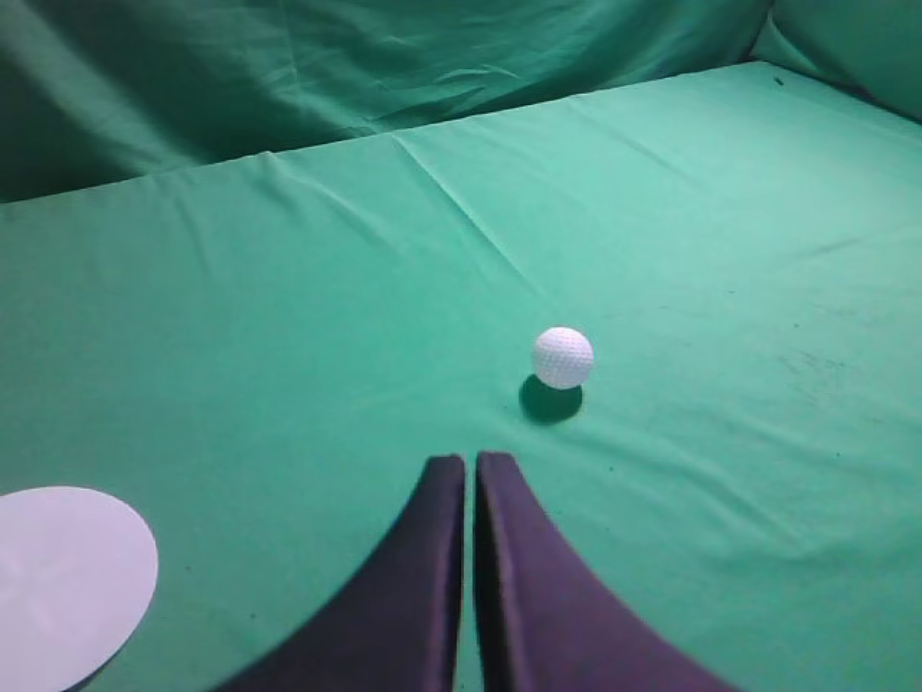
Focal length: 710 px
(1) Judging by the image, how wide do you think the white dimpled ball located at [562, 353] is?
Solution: 0.037 m.
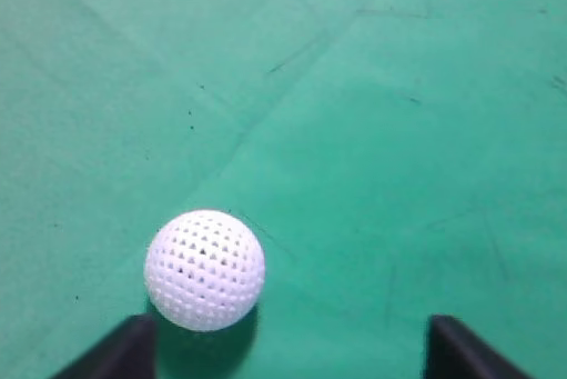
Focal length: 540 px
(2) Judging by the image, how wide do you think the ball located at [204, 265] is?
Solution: 0.038 m.
